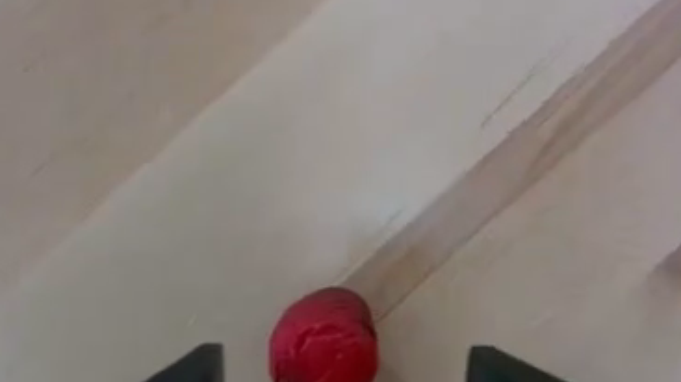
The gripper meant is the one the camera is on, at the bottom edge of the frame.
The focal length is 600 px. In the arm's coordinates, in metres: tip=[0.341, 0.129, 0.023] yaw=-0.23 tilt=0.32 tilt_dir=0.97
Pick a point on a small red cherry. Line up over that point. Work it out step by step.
Small red cherry: at (323, 351)
Spot straight below the gripper: (348, 372)
Error right in the picture ≈ -0.004 m
Error up in the picture ≈ 0.004 m
Picture right, in the arm's axes = (cos(yaw), sin(yaw)) = (cos(-0.23), sin(-0.23)) = (0.974, -0.228)
Picture up, in the arm's axes = (-sin(yaw), cos(yaw)) = (0.228, 0.974)
Move = error right × picture right + error up × picture up = -0.004 × (0.974, -0.228) + 0.004 × (0.228, 0.974) = (-0.003, 0.005) m
Target = tip + move = (0.341, 0.129) + (-0.003, 0.005) = (0.338, 0.134) m
Distance to move = √((-0.003)² + 0.005²) = 0.006 m
Lined up to begin with (within 0.02 m)? 0.006 < 0.02, so yes
